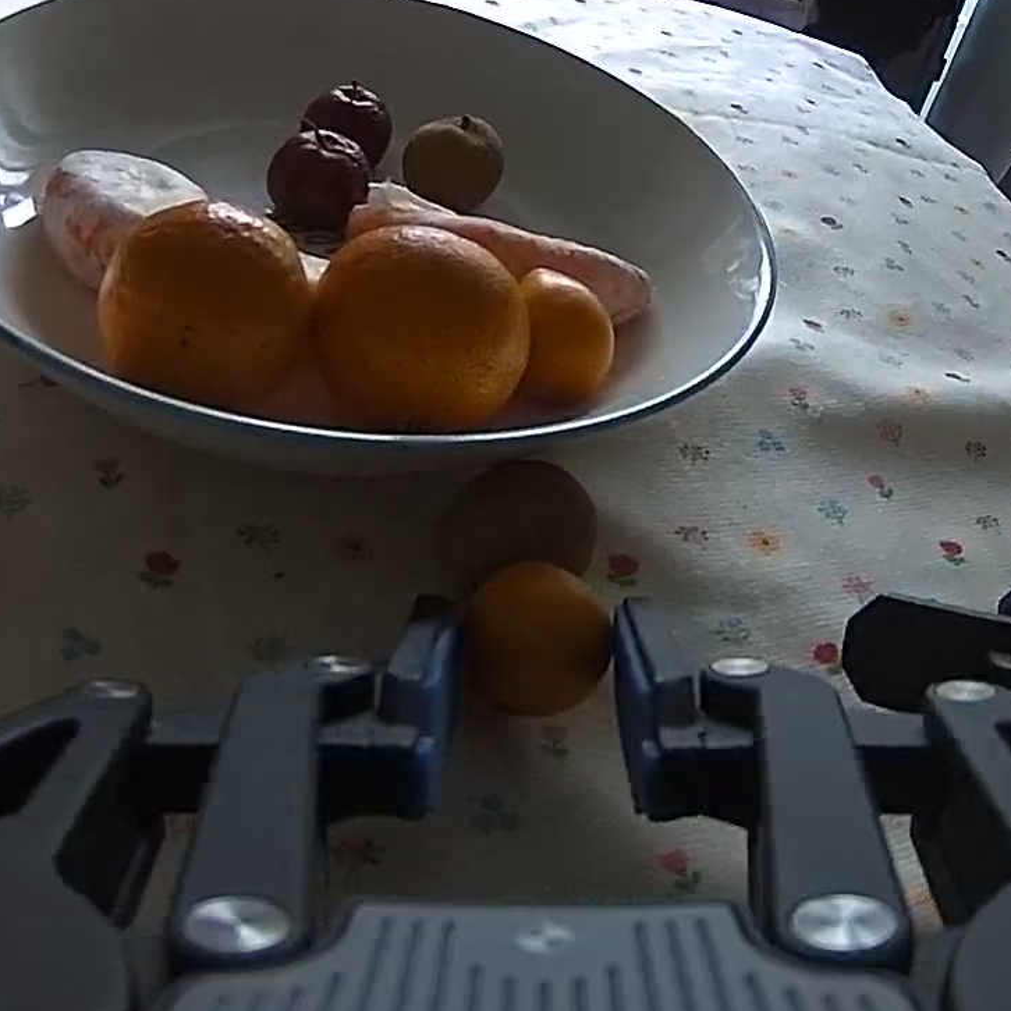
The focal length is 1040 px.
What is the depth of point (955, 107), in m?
1.25
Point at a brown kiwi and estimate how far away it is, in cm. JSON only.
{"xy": [527, 520], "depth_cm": 17.4}
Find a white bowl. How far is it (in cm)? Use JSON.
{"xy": [25, 73], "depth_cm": 23.5}
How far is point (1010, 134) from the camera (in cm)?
121.9
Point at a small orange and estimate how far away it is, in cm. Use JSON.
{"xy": [535, 638], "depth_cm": 14.4}
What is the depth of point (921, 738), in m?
0.09
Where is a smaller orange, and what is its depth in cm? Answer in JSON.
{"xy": [566, 336], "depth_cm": 20.9}
